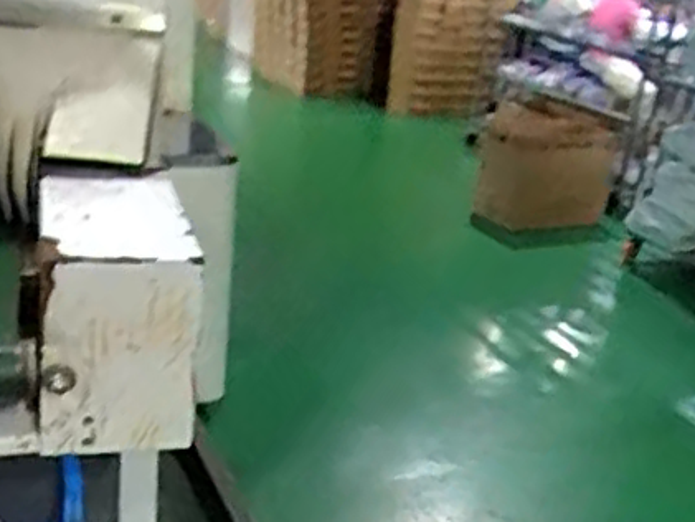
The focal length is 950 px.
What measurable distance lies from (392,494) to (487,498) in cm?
22.8

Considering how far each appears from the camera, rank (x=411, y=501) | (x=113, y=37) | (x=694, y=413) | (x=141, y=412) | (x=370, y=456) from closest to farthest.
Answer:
(x=141, y=412)
(x=113, y=37)
(x=411, y=501)
(x=370, y=456)
(x=694, y=413)

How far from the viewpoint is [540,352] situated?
2.91 meters

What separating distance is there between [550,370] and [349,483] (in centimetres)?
81.7

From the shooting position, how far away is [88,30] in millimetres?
1034

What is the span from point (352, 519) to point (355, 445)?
1.149 feet

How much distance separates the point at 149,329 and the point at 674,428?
2.02 m

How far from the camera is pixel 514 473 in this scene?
2393 millimetres

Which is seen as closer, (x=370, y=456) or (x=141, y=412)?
(x=141, y=412)

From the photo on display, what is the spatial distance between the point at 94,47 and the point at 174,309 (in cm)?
33.1

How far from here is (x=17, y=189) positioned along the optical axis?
1.09 metres

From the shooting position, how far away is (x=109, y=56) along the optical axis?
1.03 meters

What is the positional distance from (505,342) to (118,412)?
2.11 metres

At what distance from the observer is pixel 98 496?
48.56 inches

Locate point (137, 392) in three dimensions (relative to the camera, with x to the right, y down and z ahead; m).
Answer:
(-0.201, 0.126, 0.914)

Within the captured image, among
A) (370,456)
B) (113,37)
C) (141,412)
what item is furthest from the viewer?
(370,456)

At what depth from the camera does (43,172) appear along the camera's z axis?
106.5cm

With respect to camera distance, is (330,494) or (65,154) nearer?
(65,154)

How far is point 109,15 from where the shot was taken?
102.9 centimetres

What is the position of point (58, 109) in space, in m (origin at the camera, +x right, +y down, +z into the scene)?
(-0.317, -0.166, 1.047)

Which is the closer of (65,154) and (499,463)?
(65,154)

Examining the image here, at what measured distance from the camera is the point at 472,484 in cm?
230.5

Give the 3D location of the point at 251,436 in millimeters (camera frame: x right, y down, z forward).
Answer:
(-267, 490, 2650)
